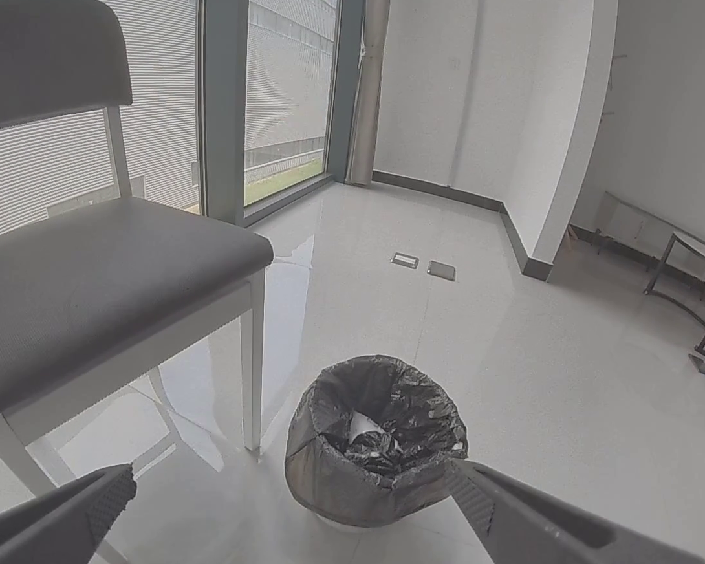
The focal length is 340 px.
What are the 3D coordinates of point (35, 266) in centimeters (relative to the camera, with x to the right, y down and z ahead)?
(-33.9, -2.3, 26.0)

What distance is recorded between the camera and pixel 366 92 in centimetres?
231.8

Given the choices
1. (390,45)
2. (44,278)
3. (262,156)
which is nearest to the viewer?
(44,278)

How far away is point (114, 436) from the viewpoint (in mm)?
526

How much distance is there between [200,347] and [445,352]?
717mm

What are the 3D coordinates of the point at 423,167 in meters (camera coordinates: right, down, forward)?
(0.609, -0.945, 2.748)

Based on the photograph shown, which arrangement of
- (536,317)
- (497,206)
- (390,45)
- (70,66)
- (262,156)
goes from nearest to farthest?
(70,66) < (536,317) < (262,156) < (390,45) < (497,206)

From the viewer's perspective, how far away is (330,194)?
2.31 m

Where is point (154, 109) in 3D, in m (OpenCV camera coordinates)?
(-0.628, -0.593, 0.916)

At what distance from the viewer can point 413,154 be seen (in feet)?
8.93

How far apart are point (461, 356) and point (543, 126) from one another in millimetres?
1647

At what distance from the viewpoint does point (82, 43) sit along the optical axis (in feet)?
1.13

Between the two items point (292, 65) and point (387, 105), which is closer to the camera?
point (292, 65)

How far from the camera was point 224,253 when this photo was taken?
354mm

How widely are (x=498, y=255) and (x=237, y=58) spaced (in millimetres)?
1582

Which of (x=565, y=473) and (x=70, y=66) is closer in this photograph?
(x=70, y=66)

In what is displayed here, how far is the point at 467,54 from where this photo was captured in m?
2.27

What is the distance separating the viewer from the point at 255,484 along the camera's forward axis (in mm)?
538

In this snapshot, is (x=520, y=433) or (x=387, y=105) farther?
(x=387, y=105)

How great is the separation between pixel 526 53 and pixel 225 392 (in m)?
2.91

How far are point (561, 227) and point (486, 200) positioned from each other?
1255 mm

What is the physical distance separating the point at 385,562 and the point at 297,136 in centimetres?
211.7

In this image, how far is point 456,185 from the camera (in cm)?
275.0
